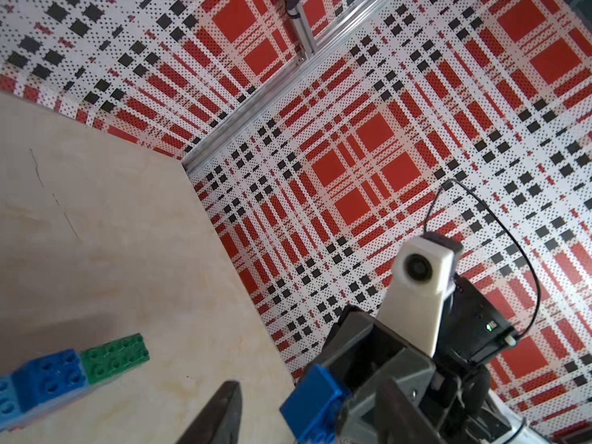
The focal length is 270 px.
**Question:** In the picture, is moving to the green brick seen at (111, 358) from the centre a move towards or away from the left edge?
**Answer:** towards

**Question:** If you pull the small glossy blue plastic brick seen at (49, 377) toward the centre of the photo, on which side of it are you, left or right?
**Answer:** right

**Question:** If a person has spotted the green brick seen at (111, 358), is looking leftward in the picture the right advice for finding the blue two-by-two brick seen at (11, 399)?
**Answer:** yes

